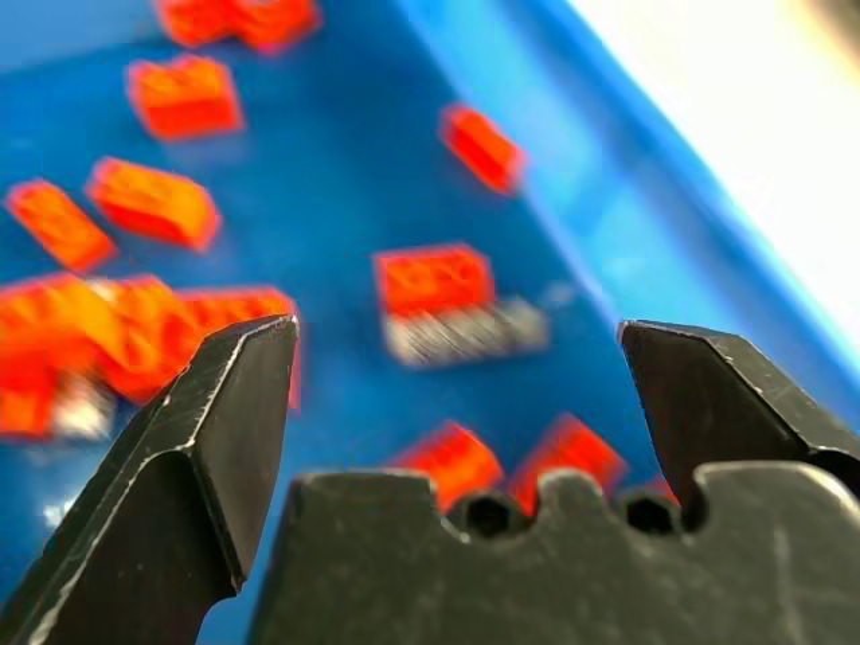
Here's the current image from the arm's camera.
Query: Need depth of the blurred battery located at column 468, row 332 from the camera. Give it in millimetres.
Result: ~172 mm
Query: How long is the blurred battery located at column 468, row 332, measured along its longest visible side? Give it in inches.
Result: ~2.1 in
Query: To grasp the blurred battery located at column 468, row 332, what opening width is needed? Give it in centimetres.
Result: ~1.8 cm
